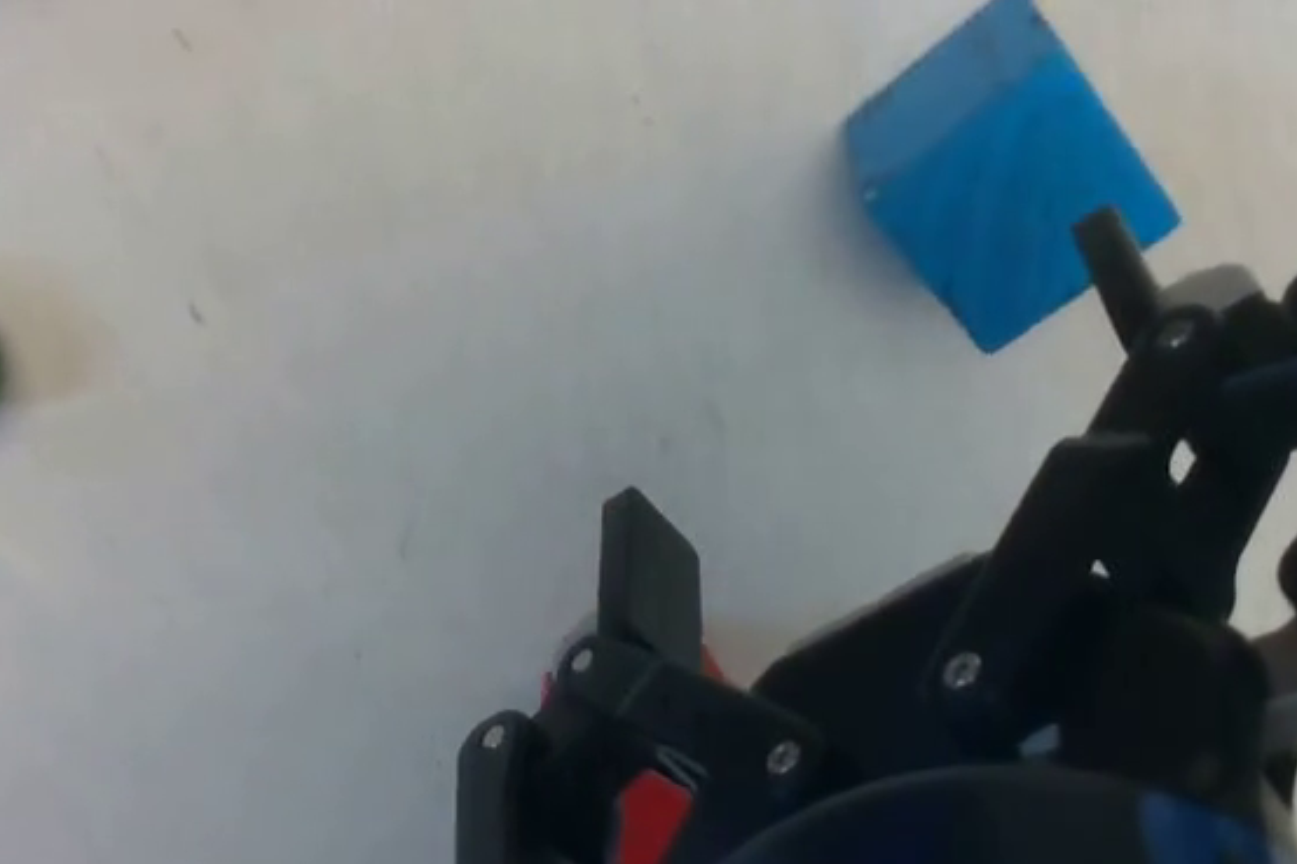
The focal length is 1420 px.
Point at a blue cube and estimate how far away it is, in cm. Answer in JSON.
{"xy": [989, 148], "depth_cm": 29.1}
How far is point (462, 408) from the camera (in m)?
0.38
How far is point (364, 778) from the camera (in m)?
0.47
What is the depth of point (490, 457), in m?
0.39
